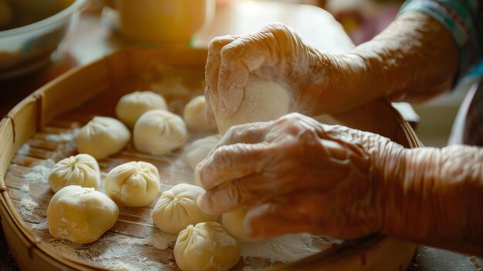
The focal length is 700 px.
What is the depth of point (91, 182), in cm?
51.0
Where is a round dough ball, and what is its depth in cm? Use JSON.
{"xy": [257, 104], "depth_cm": 50.1}
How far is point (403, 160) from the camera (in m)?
0.424
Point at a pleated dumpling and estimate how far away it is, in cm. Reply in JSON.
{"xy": [179, 208], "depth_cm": 47.5}
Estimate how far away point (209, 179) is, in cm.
43.1
